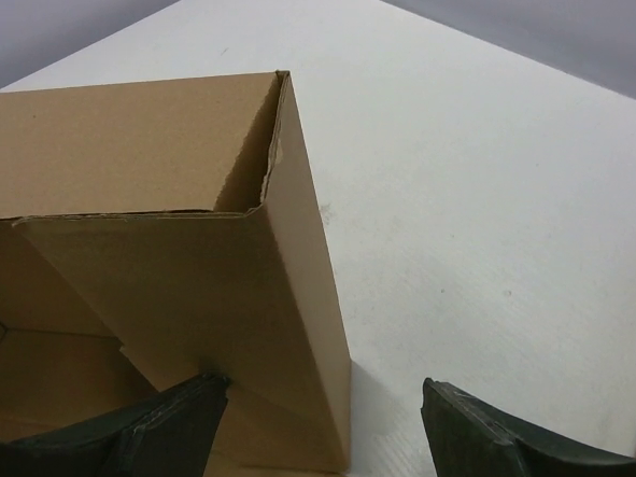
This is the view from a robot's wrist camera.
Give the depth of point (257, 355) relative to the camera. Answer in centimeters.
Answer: I'd estimate 12.7 cm.
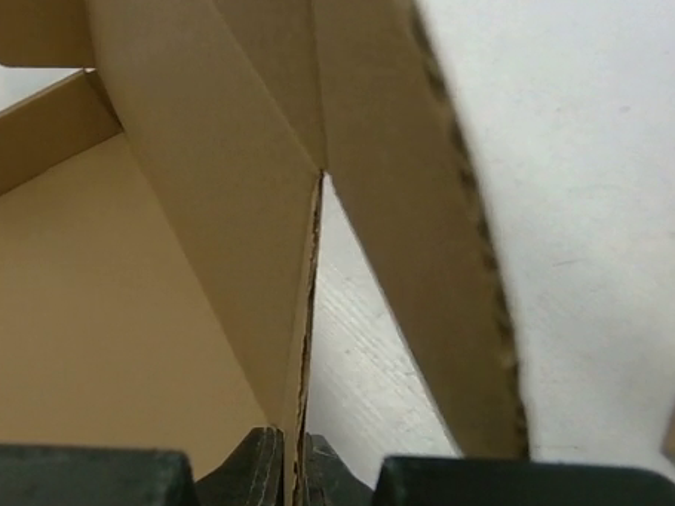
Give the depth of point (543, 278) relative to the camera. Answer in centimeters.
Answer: I'd estimate 33.4 cm.
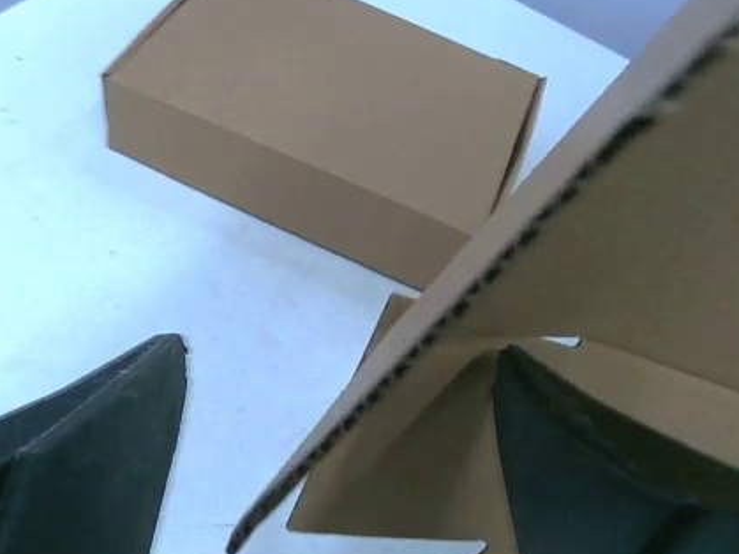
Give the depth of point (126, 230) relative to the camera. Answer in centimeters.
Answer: I'd estimate 43.8 cm.
